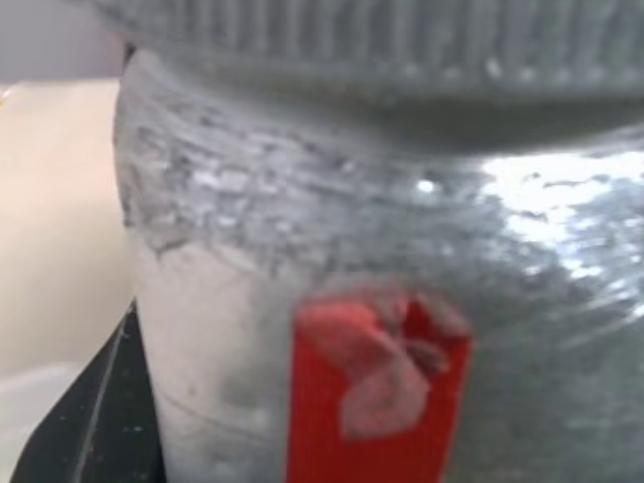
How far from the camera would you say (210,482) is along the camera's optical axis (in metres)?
0.06

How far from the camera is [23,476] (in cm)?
6.1

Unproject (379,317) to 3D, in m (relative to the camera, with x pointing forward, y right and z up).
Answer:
(0.055, 0.004, -0.006)

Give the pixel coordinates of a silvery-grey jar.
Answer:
(437,410)

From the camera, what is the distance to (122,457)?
61mm

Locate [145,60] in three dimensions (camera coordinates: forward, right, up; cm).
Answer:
(5.9, -1.4, 1.4)

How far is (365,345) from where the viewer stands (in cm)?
5.4

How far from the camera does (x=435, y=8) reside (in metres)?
0.05

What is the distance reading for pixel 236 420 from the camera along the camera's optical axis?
0.06m

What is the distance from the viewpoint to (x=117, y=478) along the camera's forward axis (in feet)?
0.20

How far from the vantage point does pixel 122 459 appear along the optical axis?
0.201ft
